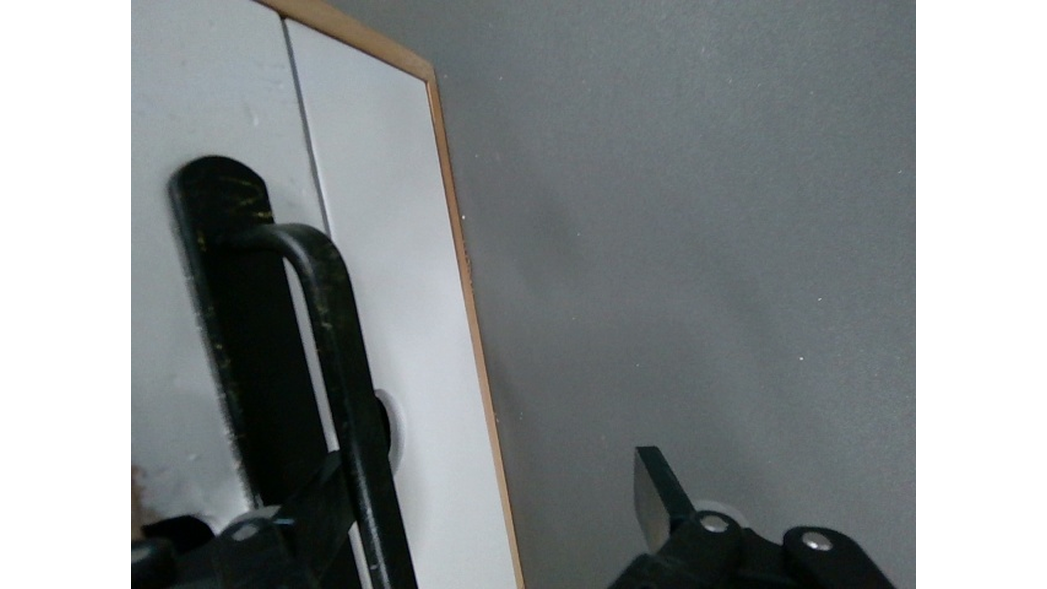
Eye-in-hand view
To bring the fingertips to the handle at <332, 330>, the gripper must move 41 mm to the left, 57 mm up and 33 mm back.
